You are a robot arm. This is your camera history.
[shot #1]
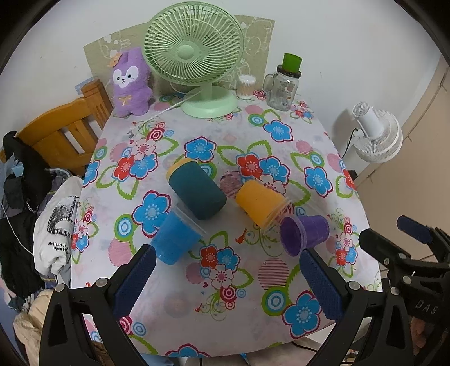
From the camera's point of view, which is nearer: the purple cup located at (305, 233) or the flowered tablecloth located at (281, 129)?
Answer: the purple cup
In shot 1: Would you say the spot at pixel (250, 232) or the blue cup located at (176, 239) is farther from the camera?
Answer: the spot at pixel (250, 232)
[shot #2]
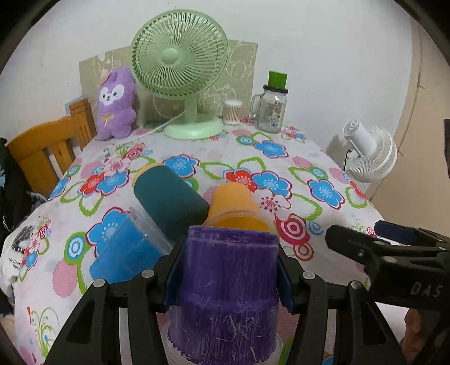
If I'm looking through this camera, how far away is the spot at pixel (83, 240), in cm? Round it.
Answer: 18 cm
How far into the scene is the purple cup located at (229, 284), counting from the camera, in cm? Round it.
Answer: 7 cm
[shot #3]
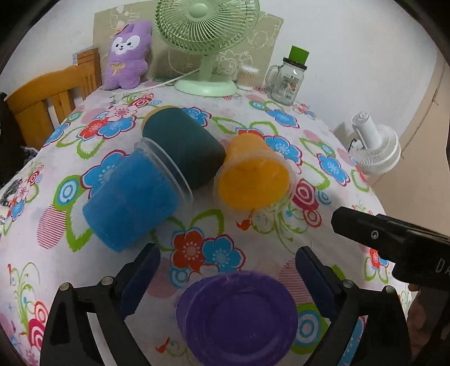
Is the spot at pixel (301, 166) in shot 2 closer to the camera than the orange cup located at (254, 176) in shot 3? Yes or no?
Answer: no
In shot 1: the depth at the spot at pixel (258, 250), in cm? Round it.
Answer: 30 cm
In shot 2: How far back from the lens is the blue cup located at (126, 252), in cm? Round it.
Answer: 13 cm
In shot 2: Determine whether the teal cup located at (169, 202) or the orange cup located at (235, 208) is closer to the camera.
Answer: the orange cup
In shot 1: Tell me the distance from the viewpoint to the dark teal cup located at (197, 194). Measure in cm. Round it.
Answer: 29 cm
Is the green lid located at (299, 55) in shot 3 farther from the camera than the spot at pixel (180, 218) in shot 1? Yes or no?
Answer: yes
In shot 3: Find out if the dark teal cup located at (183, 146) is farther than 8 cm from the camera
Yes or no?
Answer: yes
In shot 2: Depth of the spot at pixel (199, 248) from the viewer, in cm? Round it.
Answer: 8 cm
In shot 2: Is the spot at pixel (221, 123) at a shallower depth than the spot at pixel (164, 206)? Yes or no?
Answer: no
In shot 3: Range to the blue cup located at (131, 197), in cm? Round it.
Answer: 11 cm
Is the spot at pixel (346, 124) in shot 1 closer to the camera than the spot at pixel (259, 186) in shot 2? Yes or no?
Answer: no
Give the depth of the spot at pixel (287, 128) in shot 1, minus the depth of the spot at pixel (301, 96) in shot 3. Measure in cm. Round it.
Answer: -11 cm
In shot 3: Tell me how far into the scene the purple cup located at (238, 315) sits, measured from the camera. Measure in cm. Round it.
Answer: 6 cm
